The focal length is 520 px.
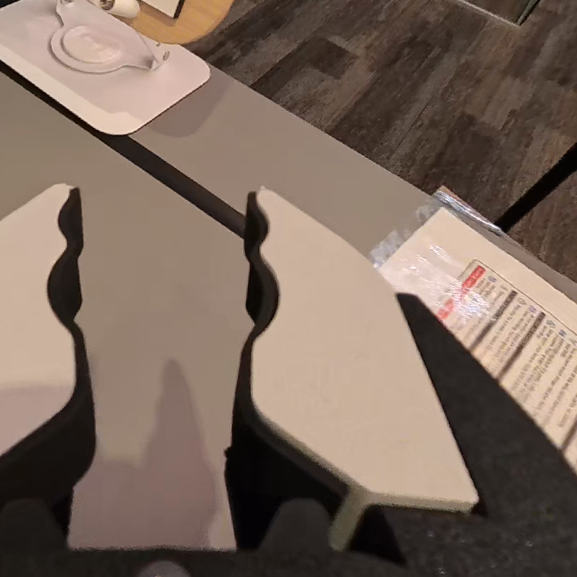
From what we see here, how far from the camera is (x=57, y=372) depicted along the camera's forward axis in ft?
0.234

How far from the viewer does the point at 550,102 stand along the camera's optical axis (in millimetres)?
2192

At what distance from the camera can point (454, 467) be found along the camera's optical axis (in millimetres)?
74

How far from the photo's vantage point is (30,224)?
0.318 ft

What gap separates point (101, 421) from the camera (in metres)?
0.329

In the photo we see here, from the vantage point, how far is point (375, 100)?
6.126ft

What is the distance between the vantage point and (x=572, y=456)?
17.51 inches

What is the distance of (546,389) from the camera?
0.468 meters

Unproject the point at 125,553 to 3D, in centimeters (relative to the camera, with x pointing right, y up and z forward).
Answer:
(-1.7, -2.6, 5.2)

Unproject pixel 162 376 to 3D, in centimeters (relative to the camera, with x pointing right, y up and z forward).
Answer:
(-9.2, -6.0, 35.9)

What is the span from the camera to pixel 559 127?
6.923ft
